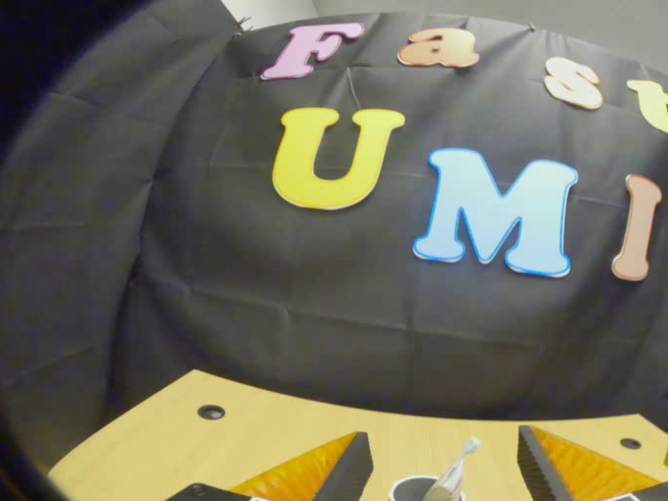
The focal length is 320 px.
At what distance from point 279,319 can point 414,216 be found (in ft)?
1.531

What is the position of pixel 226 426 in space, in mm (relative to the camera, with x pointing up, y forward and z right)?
(-339, 467, -231)

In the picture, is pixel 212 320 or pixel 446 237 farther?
pixel 212 320

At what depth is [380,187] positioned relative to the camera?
0.800 m

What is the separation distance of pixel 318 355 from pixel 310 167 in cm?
57.5

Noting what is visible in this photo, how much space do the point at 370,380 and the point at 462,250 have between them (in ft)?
1.477

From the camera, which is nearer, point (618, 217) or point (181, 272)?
point (618, 217)

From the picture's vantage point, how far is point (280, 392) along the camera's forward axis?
80.0cm

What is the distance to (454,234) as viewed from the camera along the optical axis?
2.387 ft

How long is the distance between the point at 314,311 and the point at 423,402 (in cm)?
39.4

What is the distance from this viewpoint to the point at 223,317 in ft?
2.818

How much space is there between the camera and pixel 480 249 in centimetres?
69.9

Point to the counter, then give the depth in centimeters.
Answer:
(210, 451), 38.2 centimeters

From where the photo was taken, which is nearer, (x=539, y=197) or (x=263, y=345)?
(x=539, y=197)

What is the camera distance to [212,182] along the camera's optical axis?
3.055 ft

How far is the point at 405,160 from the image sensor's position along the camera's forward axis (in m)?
0.793

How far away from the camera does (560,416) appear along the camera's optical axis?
0.569 metres

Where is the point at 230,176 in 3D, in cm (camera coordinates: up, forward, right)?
(25.8, 91.6, -33.7)
